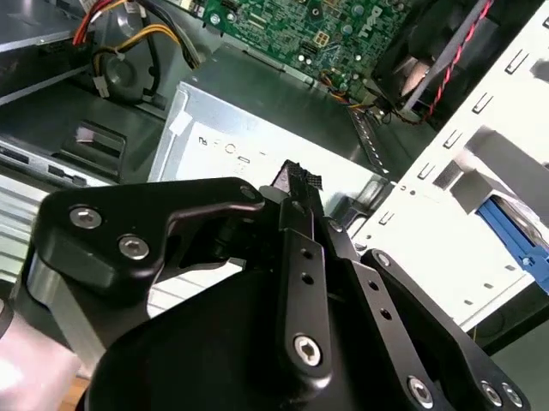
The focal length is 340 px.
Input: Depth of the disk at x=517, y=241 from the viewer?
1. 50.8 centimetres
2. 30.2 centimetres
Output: 2
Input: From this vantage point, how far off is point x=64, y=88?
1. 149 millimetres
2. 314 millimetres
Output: 2
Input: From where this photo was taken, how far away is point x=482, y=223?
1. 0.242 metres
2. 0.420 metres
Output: 2
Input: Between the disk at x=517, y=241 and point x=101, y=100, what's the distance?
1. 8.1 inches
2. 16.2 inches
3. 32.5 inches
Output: 2
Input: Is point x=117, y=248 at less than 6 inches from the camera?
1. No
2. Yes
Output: 2
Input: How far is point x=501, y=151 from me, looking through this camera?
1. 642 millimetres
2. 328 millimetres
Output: 2
